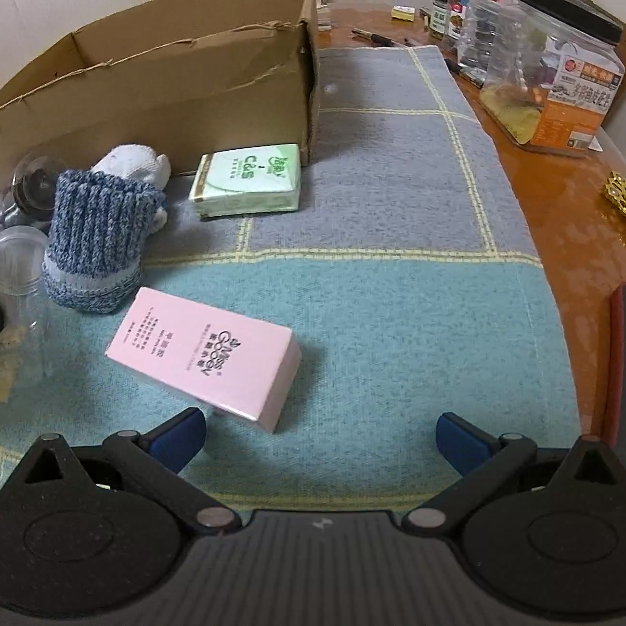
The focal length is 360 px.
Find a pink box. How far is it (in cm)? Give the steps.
Location: (204, 354)
Edges: (188, 394), (226, 310)
Apparent size = sqrt((226 - 188)^2 + (394 - 310)^2) = 92 px
Actual size: about 3.7 cm
Depth = focal length * actual size / apparent size = 360 * 3.7 / 92 = 14.5 cm
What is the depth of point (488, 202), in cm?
20.6
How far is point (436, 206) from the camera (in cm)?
20.4
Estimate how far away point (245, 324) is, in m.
0.139
